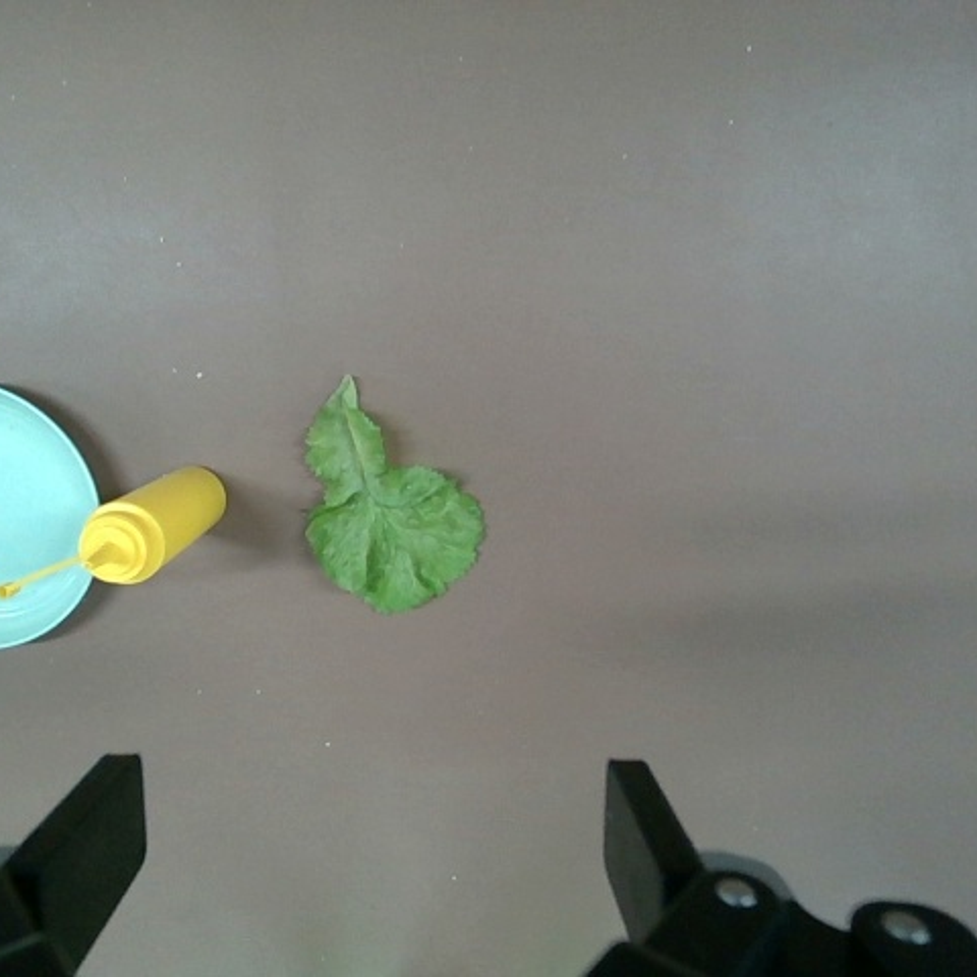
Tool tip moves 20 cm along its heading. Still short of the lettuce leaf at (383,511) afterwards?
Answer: yes
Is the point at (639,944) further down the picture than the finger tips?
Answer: yes
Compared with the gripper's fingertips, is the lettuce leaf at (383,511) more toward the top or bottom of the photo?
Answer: top
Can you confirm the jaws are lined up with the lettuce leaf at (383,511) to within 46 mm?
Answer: yes
